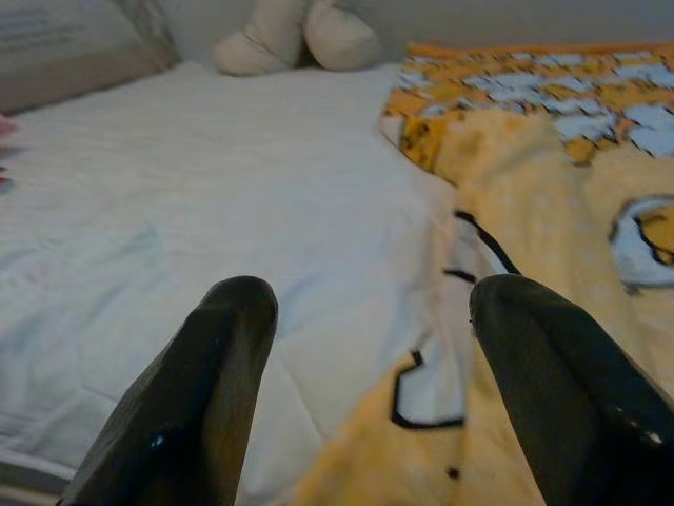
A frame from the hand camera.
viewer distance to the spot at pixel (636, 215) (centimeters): 38.8
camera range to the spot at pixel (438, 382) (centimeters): 25.6
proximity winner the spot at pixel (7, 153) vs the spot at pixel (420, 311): spot at pixel (420, 311)
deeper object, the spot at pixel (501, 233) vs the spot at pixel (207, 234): spot at pixel (207, 234)
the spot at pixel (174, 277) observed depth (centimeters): 37.7
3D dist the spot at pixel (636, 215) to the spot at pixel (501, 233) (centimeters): 20.0
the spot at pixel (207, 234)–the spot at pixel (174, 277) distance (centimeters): 7.4
